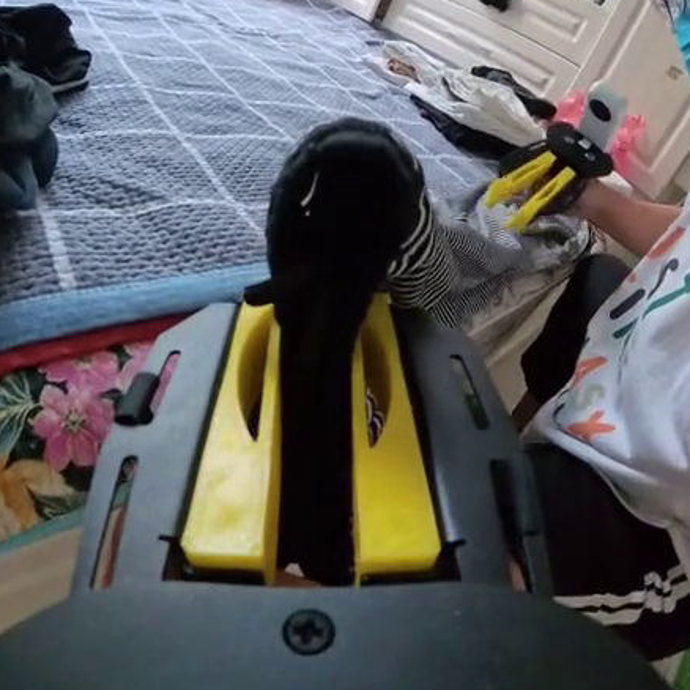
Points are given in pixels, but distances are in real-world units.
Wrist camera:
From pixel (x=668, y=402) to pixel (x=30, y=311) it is 42.3 cm.
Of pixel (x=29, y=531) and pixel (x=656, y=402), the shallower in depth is pixel (x=29, y=531).
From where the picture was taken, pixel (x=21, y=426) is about 17.5 cm away.
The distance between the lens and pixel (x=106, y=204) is 28.5 cm.
